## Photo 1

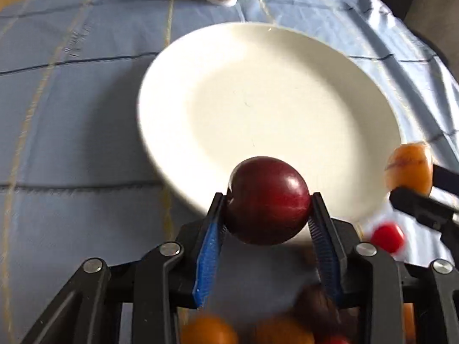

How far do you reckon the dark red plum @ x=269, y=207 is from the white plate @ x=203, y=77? 19.7 cm.
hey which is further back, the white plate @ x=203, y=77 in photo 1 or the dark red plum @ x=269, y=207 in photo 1 The white plate.
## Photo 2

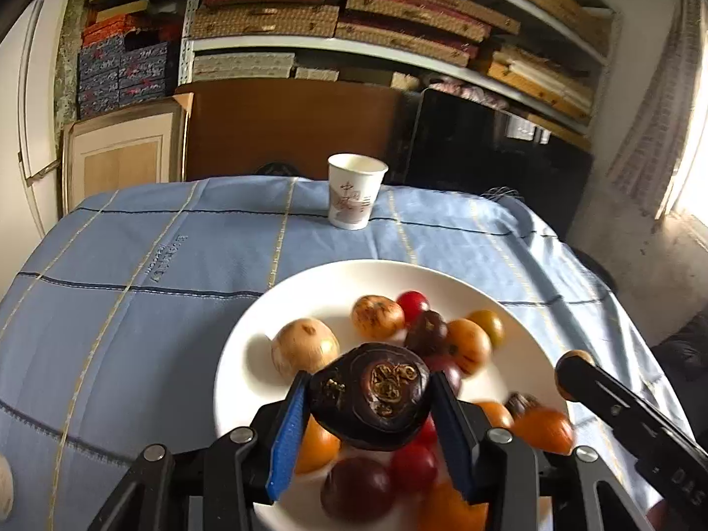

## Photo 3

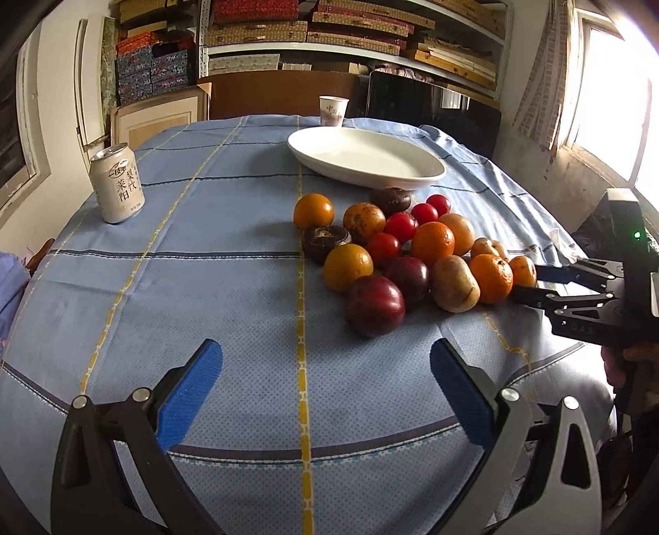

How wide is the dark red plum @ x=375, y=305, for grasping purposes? 3.9 cm.
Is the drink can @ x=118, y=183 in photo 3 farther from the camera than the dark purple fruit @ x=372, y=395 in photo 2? Yes.
